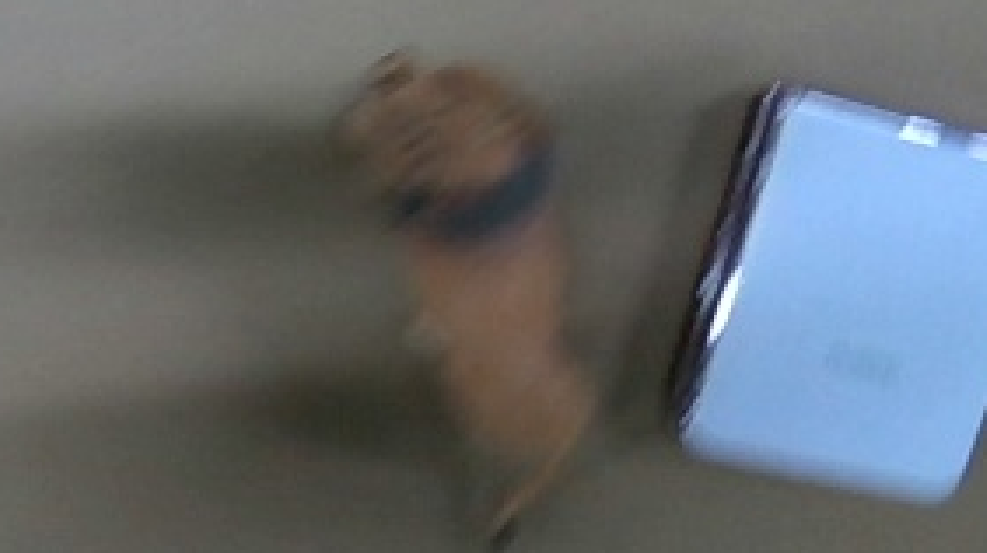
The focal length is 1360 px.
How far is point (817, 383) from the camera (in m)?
0.315
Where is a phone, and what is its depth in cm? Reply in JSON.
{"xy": [873, 295], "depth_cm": 31.3}
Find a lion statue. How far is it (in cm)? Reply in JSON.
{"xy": [474, 285], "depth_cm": 27.9}
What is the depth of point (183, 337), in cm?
31.3
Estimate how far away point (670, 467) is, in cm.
33.0
